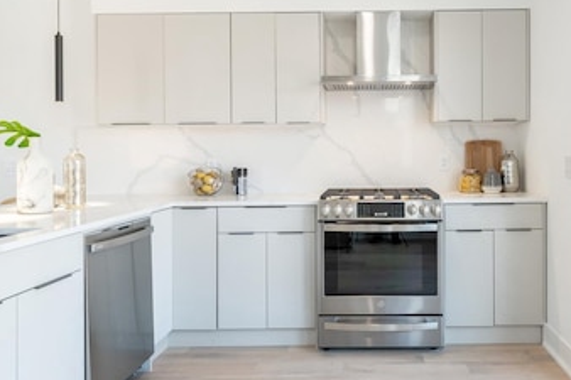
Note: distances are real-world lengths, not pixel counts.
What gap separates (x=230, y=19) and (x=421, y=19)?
1.34 m

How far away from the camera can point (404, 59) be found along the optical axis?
12.2 feet

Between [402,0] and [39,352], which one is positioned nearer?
[39,352]

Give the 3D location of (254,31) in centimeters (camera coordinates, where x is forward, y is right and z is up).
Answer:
(367, -20, 108)

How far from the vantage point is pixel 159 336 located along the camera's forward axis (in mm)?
3376

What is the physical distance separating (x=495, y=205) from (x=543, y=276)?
536 millimetres

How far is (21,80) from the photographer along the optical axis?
430 centimetres

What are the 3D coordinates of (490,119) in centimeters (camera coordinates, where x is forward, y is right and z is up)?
(347, 139, 48)

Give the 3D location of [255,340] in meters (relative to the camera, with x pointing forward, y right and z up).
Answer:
(3.56, -0.17, -0.95)

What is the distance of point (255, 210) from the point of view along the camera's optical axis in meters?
3.47

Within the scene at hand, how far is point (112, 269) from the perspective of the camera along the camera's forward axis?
2.73m

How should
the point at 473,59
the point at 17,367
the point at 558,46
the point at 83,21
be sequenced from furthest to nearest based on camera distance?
the point at 83,21
the point at 473,59
the point at 558,46
the point at 17,367

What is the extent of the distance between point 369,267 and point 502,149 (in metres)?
1.38

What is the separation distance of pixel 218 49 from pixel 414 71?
4.45 feet

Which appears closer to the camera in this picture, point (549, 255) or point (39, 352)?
point (39, 352)

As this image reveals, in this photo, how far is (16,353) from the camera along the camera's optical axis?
2.11 meters

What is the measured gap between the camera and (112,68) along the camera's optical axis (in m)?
3.84

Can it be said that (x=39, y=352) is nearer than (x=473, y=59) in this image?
Yes

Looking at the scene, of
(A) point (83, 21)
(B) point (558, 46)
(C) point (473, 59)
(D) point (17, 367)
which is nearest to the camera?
(D) point (17, 367)

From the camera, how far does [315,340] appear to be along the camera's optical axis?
349 centimetres

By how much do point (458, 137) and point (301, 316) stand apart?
5.51 feet

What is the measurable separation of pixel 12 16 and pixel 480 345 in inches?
159

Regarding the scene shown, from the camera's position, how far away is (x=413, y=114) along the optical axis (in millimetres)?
3838
